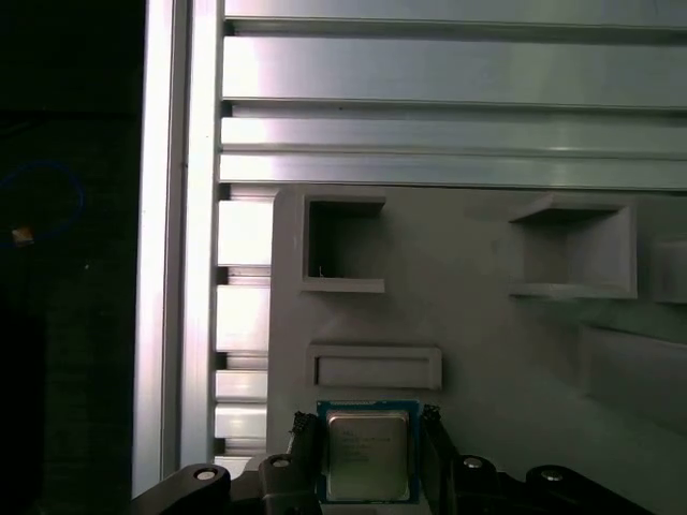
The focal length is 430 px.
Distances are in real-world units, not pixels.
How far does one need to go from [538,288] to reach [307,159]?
11.7 cm

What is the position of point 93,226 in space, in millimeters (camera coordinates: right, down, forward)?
(-623, -89, 1048)

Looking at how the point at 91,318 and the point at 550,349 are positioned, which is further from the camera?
the point at 91,318

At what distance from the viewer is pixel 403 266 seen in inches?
7.68

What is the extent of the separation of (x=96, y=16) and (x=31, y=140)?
35.2cm

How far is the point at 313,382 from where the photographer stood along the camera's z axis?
0.18 m

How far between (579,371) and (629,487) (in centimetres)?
5.8

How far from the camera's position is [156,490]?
0.318ft

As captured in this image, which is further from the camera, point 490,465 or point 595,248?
point 595,248

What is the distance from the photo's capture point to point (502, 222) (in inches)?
7.73

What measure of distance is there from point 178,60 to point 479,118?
148mm

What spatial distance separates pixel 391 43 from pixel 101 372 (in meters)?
1.10

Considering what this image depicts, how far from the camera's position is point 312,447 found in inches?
5.21

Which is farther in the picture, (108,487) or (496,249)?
(108,487)

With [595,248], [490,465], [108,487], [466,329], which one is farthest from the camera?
[108,487]

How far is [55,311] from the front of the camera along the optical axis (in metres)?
1.04

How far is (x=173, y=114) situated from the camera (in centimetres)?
20.1

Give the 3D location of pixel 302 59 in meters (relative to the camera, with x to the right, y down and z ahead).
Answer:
(-0.020, -0.098, 0.203)

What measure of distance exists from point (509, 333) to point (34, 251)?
1.20 meters

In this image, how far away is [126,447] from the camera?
1028 millimetres

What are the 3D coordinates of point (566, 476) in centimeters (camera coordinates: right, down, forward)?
(5.5, 5.3, 10.5)

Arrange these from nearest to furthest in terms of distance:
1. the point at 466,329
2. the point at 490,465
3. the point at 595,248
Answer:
1. the point at 490,465
2. the point at 595,248
3. the point at 466,329

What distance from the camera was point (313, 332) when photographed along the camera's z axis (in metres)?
0.19
